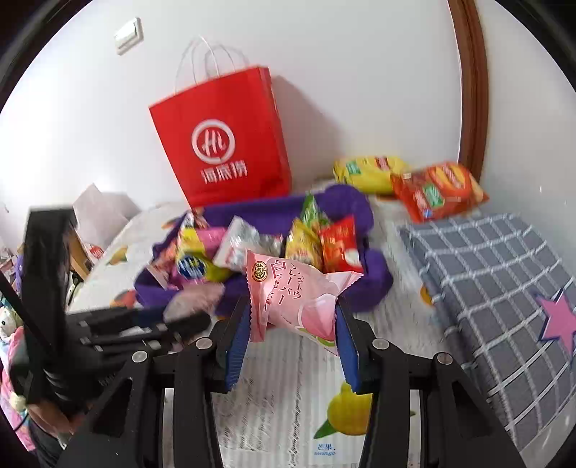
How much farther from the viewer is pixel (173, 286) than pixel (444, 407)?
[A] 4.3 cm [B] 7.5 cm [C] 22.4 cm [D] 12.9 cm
C
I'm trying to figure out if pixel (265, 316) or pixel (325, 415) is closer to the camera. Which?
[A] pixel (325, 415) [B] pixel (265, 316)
B
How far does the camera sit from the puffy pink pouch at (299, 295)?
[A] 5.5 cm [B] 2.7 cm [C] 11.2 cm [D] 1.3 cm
C
